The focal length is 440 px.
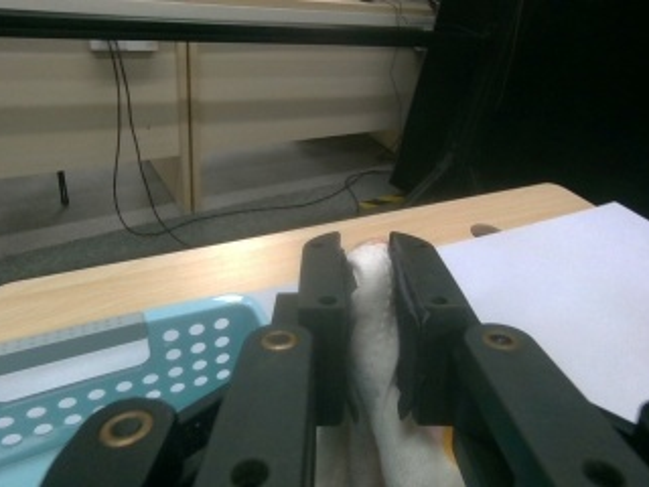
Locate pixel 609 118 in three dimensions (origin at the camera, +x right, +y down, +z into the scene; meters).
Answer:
(0.741, -0.325, 1.140)

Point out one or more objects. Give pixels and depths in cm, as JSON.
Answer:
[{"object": "tabletop", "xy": [197, 268], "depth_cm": 43.8}, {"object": "cabinet", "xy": [147, 92], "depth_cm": 126.4}]

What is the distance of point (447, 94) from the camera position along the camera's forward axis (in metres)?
1.477

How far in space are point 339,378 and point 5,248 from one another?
1549 millimetres

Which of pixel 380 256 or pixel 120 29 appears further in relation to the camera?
pixel 120 29

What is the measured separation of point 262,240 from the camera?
19.35 inches

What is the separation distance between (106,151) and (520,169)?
1.282 metres

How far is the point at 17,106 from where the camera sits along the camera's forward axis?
109.9 cm

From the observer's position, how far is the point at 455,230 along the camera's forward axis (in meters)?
0.571

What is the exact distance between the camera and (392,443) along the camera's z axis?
0.263 ft

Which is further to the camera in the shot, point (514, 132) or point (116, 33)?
point (514, 132)

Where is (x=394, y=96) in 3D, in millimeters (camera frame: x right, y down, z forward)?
(286, -603, 1805)

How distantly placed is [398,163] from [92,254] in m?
1.119

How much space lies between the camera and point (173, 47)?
123.4cm

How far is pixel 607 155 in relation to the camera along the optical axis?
1160mm

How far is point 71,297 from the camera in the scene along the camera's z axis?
38.7 cm

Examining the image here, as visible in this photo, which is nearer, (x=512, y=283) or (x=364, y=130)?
(x=512, y=283)

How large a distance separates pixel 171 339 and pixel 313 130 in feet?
4.977
